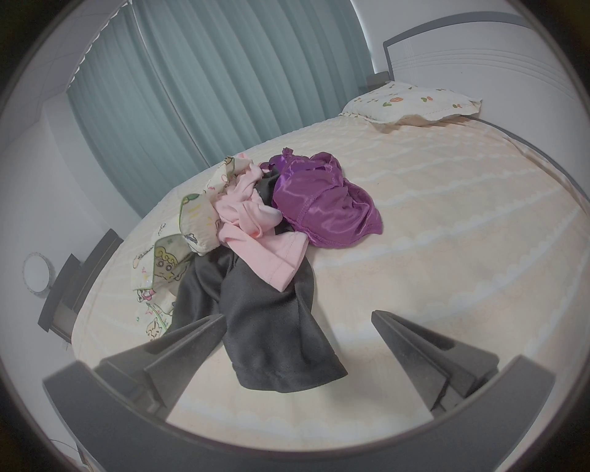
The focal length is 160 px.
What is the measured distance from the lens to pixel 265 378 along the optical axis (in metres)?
0.10

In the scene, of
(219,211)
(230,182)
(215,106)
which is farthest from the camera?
(215,106)

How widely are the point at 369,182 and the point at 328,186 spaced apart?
120 millimetres

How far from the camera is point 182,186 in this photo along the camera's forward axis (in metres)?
1.03

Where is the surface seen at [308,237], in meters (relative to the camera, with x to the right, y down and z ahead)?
(0.016, 0.001, 0.176)

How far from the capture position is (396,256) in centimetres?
14.6

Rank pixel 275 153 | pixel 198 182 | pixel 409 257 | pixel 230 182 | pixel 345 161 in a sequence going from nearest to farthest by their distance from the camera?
pixel 409 257 → pixel 230 182 → pixel 345 161 → pixel 275 153 → pixel 198 182

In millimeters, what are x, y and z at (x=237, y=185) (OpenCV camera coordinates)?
(-93, -84, 245)

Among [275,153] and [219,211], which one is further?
[275,153]

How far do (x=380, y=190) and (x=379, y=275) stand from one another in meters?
0.15

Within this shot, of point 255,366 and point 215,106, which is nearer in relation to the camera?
point 255,366

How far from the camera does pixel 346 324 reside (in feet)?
0.40

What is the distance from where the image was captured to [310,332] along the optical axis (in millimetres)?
114

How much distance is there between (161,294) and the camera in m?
0.19

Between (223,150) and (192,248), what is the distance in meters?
1.54

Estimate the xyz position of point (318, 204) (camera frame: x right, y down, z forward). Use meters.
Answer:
(0.025, -0.034, 0.164)

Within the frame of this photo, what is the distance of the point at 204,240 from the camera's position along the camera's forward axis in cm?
17.5

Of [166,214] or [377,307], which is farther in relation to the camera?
[166,214]

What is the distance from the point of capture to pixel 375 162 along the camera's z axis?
29.1 cm

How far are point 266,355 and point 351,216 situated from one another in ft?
0.51

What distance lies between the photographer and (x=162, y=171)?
1435mm

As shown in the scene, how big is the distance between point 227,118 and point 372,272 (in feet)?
5.25

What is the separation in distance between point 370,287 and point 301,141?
0.66m
